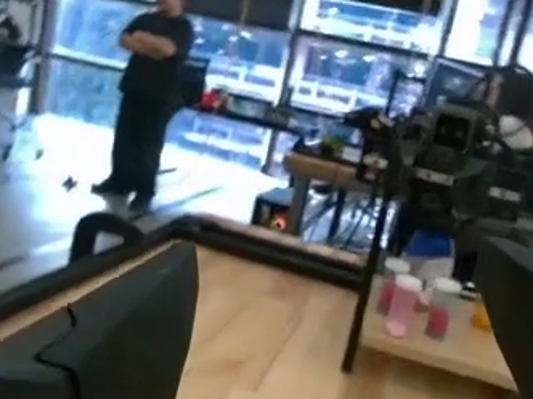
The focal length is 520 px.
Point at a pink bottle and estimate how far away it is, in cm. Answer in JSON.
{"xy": [408, 286], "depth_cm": 52.6}
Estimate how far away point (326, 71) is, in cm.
434.7
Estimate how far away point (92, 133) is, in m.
4.786
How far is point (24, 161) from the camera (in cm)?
430.6
